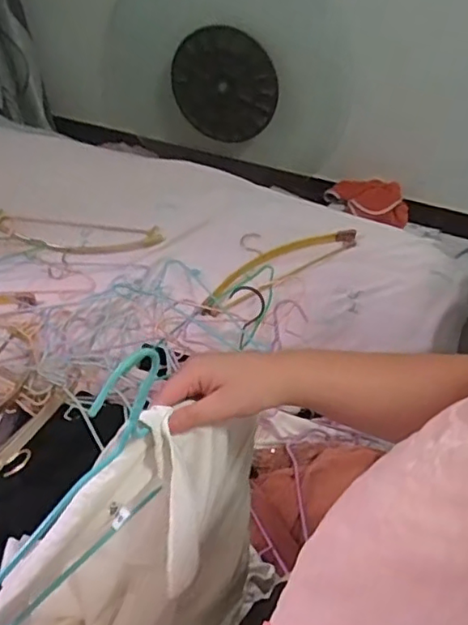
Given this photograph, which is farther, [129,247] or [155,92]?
[155,92]

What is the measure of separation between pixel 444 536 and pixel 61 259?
41.17 inches

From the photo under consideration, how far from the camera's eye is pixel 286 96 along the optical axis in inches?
63.94

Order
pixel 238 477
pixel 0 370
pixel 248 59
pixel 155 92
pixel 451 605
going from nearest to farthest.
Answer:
pixel 451 605 → pixel 238 477 → pixel 0 370 → pixel 248 59 → pixel 155 92

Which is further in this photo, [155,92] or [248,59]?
[155,92]

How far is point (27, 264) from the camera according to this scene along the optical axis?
1.14 meters

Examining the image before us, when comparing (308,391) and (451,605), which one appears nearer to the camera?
(451,605)

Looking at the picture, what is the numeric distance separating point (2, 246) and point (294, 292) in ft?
1.96

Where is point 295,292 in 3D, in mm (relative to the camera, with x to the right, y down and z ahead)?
(112, -35, 1062)

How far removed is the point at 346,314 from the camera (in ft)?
3.62

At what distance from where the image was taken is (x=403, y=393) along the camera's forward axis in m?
0.43

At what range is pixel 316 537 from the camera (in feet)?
0.91

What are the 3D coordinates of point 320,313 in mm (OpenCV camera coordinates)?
(161, 3, 1088)

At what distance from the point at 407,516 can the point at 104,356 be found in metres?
0.77

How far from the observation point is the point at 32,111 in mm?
1763

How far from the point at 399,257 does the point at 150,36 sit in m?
1.08

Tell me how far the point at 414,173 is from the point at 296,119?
0.36 meters

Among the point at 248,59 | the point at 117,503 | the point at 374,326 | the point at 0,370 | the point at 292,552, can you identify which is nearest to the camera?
the point at 117,503

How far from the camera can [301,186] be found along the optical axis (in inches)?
69.33

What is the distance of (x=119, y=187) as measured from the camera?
3.992 ft

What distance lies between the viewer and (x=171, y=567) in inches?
16.66

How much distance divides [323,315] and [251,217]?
0.28 metres

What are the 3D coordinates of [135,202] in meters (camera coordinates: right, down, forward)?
(-0.204, -0.226, 1.216)
